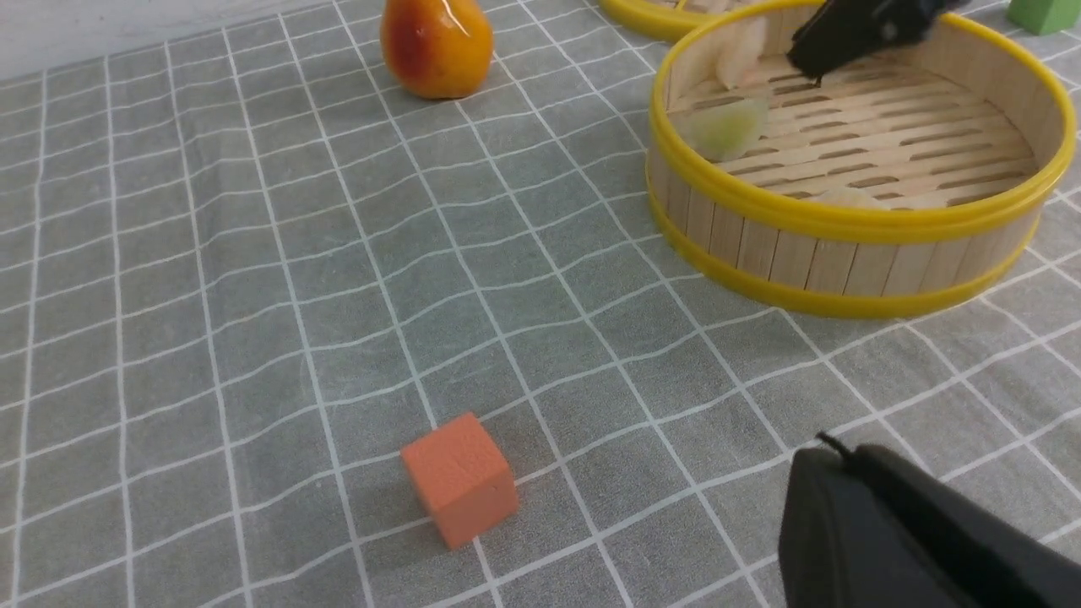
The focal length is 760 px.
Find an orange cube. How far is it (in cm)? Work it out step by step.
Pixel: (456, 463)
Opposite edges: (433, 430), (491, 527)
Apparent size = √((491 - 433)² + (527 - 430)²) = 113 px
Physical size ≈ 4.8 cm
Depth = focal length · physical size / apparent size = 760 · 4.8 / 113 = 32.3 cm
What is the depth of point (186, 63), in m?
0.65
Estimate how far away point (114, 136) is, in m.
0.58
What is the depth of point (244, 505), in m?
0.35
